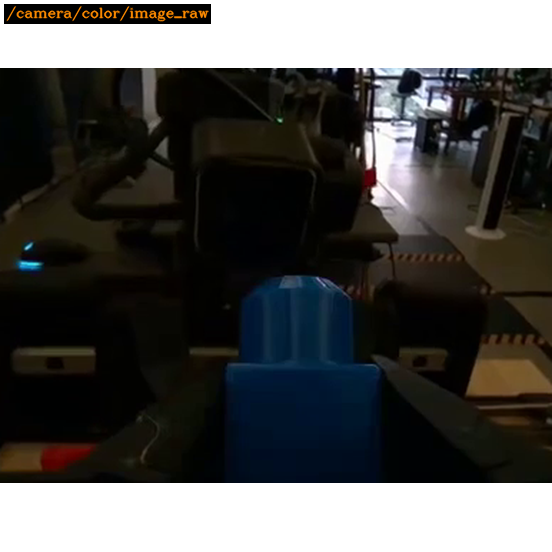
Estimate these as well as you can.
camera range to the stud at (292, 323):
9.2 centimetres
